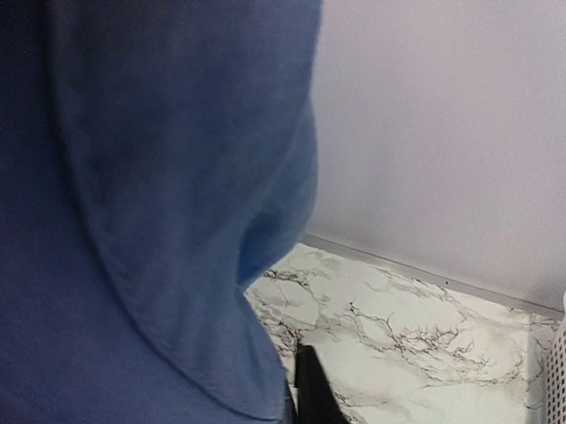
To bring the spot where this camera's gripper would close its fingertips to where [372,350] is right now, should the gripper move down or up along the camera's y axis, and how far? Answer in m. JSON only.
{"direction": "down", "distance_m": 0.110}

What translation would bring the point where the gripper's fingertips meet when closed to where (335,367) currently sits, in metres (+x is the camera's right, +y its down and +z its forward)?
(0.065, 0.123, 0.207)

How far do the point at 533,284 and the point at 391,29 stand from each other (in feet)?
1.269

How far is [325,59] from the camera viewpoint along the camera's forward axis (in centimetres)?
30.5

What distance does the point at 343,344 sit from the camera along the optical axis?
0.324 metres

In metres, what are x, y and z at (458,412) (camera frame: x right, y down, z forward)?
(0.197, 0.219, 0.235)

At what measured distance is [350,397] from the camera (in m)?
0.273

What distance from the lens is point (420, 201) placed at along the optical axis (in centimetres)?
35.0

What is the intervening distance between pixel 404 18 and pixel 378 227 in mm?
270

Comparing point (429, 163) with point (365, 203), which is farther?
point (365, 203)

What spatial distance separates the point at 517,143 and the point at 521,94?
5.4 centimetres

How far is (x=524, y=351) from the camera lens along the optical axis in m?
0.269

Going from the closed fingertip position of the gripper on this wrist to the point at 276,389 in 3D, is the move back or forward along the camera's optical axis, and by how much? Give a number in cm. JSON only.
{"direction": "back", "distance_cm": 2.3}

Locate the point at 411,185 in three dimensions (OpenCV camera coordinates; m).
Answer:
(0.165, -0.029, 0.344)

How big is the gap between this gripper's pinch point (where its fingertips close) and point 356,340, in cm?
26.9

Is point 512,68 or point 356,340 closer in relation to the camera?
point 512,68

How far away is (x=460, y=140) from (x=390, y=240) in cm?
17.7

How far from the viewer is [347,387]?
0.282 metres

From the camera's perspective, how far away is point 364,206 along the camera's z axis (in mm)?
397

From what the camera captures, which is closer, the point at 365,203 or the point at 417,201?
the point at 417,201

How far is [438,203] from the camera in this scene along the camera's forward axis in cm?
33.7

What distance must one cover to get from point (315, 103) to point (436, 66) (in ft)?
0.485

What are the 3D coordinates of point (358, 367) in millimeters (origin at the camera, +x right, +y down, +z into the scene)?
(92, 174, 299)

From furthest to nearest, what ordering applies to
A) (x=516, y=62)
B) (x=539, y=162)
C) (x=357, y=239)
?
(x=357, y=239) → (x=539, y=162) → (x=516, y=62)

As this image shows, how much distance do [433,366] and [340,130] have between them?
300mm

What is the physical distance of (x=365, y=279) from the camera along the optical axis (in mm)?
394

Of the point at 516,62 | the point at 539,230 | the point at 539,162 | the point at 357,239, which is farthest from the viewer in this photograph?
the point at 357,239
